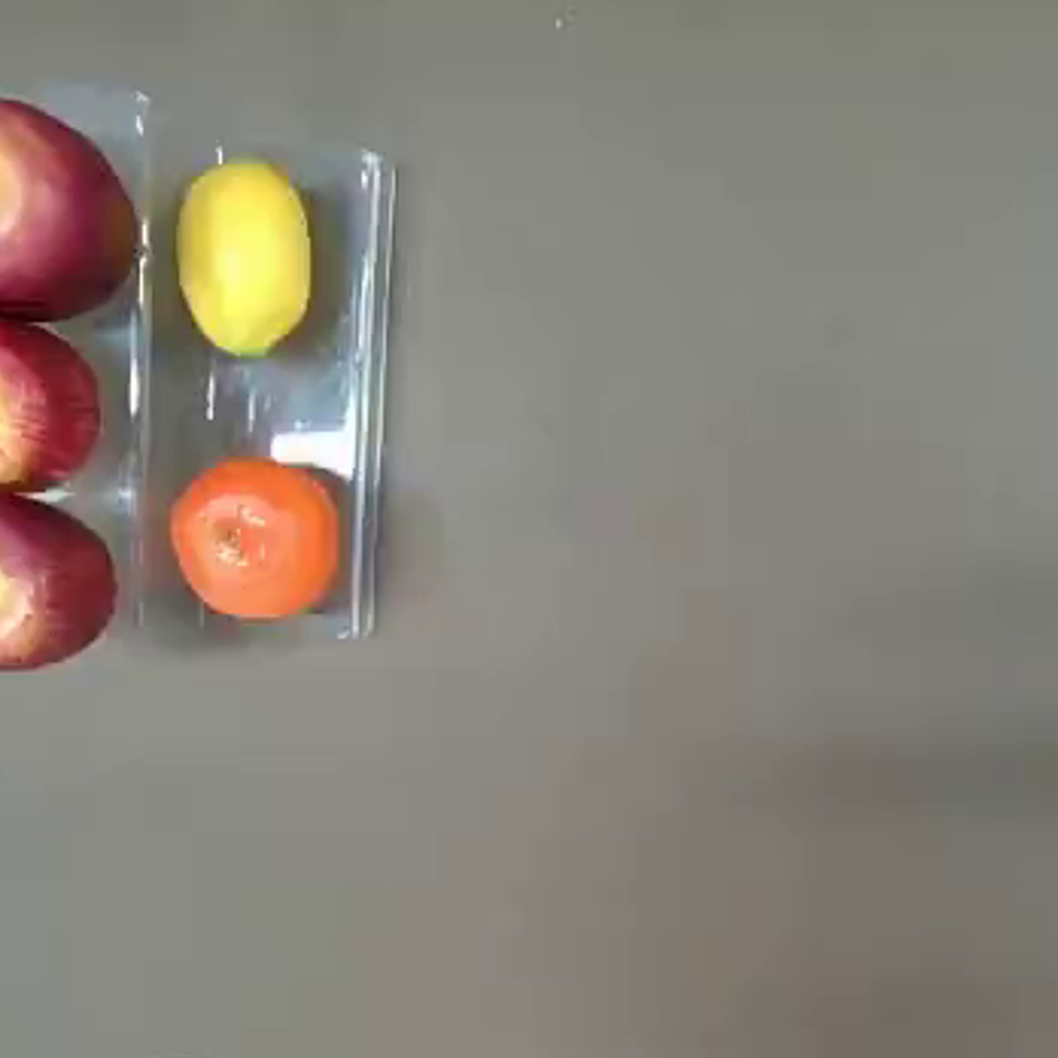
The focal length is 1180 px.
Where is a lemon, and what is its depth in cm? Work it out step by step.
Location: (241, 223)
Opposite edges: (244, 159), (244, 354)
Size in pixels = 354 - 159 = 195 px
Actual size: about 8.2 cm
Distance from the camera = focal length * actual size / size in pixels = 1180 * 8.2 / 195 = 49.6 cm
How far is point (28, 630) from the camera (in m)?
0.482
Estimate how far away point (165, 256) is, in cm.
55.8
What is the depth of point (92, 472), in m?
0.563
